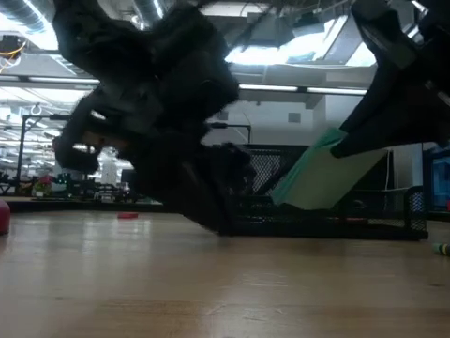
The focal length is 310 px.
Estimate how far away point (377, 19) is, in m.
0.226
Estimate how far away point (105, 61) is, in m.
0.321
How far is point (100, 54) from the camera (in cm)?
31.0
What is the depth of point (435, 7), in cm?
15.4
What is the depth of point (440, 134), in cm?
20.3
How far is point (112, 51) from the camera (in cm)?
32.0
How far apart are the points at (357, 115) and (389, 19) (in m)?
0.079
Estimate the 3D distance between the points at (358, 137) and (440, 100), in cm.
5.5
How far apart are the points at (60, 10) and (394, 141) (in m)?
0.341
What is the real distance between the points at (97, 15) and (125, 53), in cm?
4.5
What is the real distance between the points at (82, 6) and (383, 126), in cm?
30.6
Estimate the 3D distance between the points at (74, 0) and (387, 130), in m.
0.323
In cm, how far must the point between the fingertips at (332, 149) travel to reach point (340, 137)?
1.3
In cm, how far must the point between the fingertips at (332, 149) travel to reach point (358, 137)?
2.5
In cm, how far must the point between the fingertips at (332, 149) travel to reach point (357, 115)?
3.3
